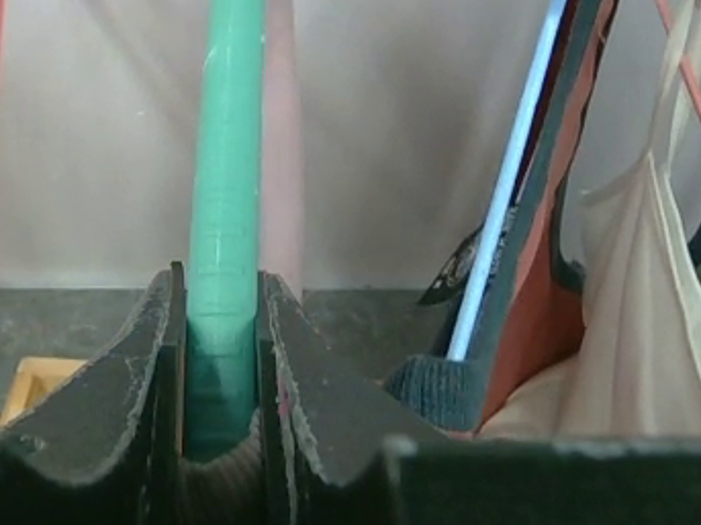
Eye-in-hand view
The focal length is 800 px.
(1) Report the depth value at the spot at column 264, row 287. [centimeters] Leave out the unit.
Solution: 13.6
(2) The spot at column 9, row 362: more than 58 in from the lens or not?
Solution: No
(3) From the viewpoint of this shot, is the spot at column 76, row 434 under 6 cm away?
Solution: No
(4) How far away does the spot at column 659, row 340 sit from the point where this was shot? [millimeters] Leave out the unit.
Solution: 396
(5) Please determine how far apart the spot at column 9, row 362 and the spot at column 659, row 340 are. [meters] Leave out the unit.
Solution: 0.511
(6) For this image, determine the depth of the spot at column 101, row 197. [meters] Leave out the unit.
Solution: 0.644
